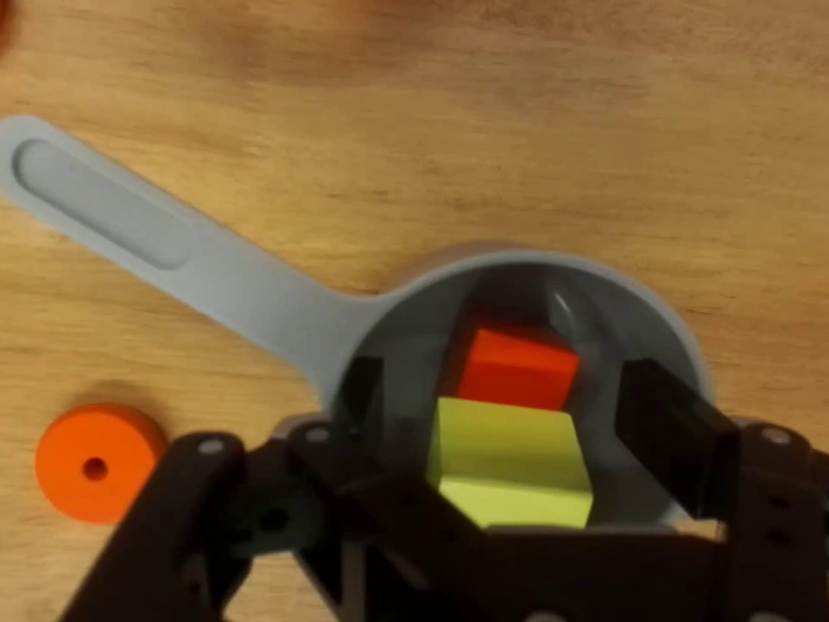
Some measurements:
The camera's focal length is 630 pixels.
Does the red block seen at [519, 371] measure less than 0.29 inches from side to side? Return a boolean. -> false
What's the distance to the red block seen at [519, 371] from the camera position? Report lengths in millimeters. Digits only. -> 169
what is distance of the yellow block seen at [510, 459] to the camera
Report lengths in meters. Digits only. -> 0.151
